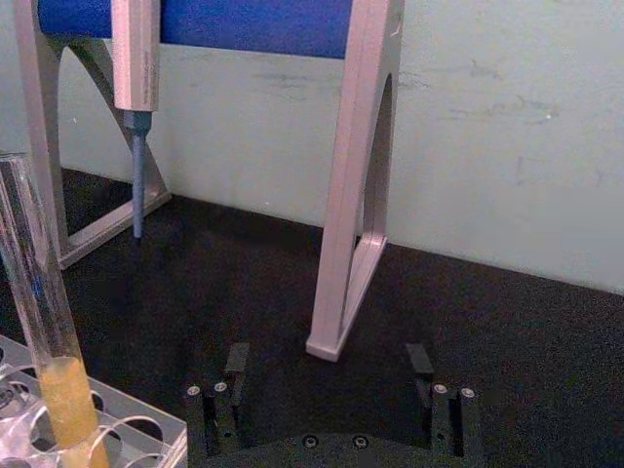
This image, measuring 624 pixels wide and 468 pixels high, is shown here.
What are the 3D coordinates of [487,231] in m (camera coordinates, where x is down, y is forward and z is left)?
(-0.003, 0.380, -0.176)

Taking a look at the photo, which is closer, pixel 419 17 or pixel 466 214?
pixel 419 17

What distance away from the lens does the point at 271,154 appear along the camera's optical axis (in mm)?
429

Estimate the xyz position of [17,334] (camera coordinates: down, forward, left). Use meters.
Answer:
(0.080, 0.301, 0.232)

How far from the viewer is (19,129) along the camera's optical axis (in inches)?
22.24

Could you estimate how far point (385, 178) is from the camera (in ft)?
1.136

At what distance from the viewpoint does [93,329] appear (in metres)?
0.312

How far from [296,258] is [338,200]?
0.157 m

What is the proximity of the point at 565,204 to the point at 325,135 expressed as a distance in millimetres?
232

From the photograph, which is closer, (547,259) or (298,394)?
(298,394)

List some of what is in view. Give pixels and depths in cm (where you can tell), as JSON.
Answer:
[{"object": "clear plastic rack", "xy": [137, 424]}, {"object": "long clear glass test tube", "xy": [44, 332]}, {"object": "grey-and-blue pipette stand", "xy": [356, 175], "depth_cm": 23.9}, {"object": "black table", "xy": [507, 332], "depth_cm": 31.6}]

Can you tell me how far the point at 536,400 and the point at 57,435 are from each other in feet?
0.952

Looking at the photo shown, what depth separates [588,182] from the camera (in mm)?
327

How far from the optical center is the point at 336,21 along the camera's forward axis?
220 millimetres

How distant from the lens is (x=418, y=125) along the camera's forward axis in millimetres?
354

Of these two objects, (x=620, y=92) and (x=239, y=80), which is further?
(x=239, y=80)

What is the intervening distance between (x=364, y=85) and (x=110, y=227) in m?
0.324

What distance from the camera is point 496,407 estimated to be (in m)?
0.261
